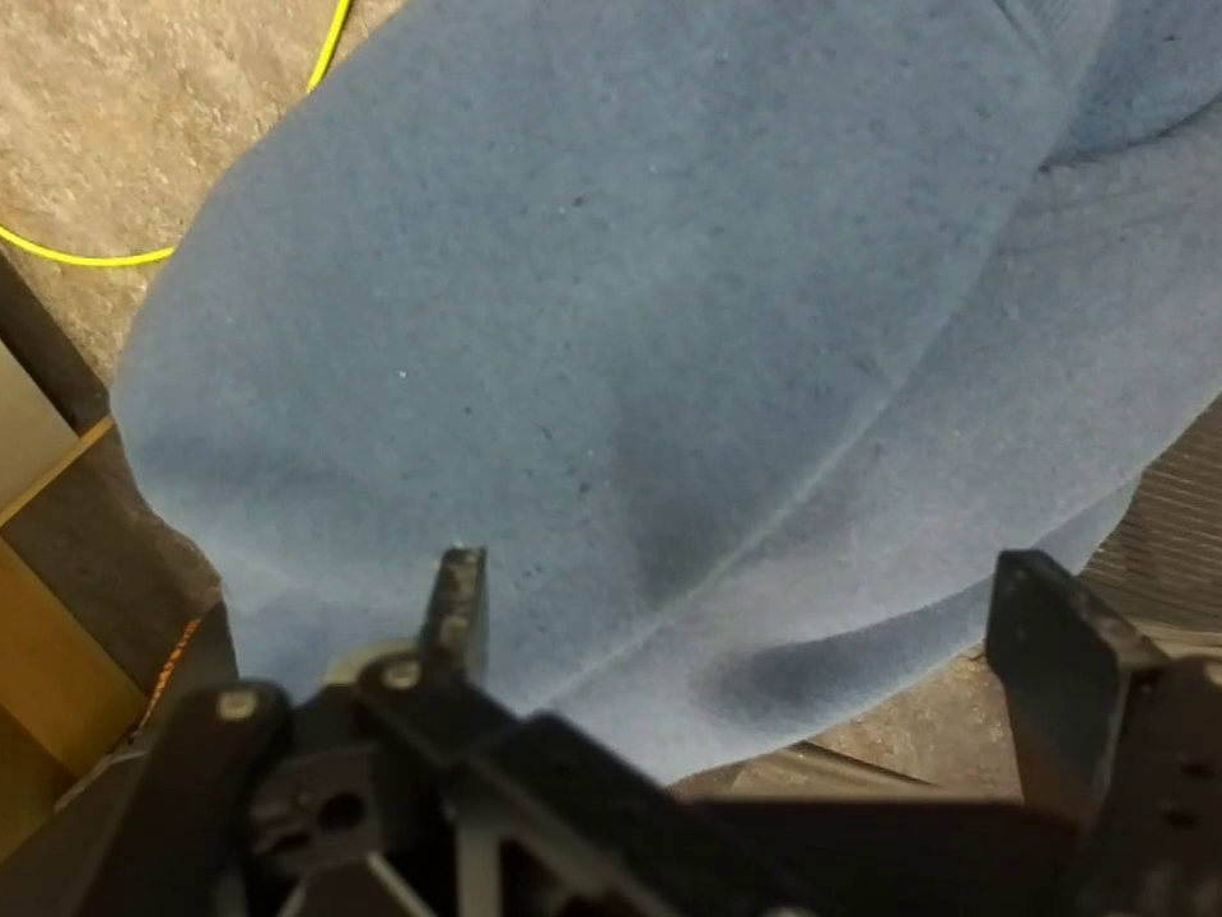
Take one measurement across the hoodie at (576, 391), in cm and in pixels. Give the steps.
Physical span: about 30.4 cm
Opposite edges: (112, 391), (1221, 391)
Span in pixels = 1221 - 112 = 1109 px
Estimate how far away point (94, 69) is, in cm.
115.3
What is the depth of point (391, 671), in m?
0.115
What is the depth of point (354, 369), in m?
0.215
